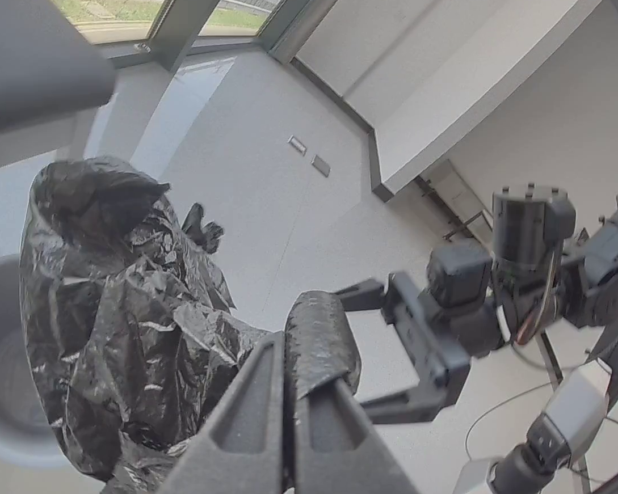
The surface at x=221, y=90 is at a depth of 1259 millimetres.
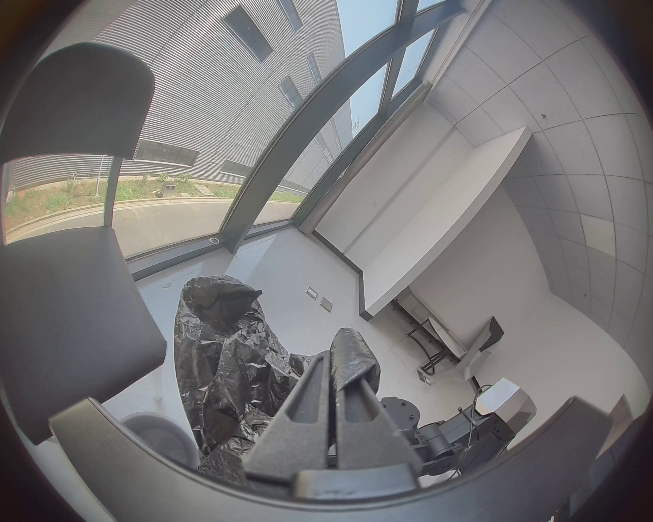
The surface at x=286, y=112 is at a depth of 801 millimetres.
